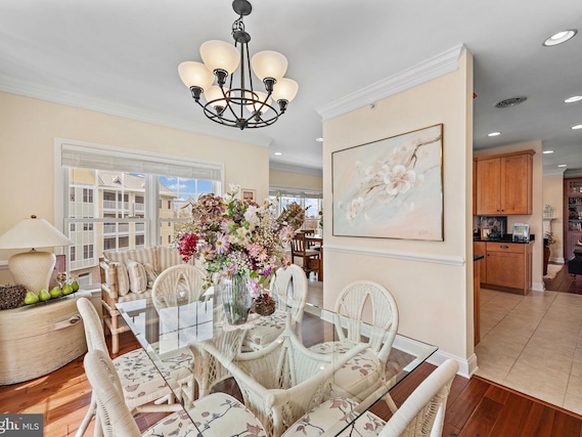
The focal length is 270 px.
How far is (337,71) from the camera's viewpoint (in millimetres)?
2449

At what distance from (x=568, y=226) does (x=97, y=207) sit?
10624 millimetres

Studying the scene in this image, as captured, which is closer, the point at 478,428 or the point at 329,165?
the point at 478,428

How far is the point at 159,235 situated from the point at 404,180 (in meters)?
3.17

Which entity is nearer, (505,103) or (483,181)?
(505,103)

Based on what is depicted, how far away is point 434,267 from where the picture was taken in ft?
7.66

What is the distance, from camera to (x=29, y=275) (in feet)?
7.99

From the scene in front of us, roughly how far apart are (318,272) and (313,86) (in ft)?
12.3

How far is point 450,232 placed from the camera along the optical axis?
7.31 feet

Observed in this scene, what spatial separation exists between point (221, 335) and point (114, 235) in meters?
2.56

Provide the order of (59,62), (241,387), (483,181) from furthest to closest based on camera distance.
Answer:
(483,181) > (59,62) > (241,387)

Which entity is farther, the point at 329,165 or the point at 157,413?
the point at 329,165

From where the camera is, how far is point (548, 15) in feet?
5.68

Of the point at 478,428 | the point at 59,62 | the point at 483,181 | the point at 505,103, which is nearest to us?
the point at 478,428

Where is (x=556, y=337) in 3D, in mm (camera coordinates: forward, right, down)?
(2776, 2846, 1270)

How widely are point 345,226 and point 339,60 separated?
1.66 meters

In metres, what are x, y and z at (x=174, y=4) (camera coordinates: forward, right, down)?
(1.71, -0.73, -1.34)

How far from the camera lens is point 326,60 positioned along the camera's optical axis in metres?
2.29

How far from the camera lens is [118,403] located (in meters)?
0.76

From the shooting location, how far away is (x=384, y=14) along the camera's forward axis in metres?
1.76

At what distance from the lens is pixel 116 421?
28.6 inches

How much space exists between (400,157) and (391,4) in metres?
1.23

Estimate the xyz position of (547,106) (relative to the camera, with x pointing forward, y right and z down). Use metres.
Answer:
(3.15, 3.11, -1.35)
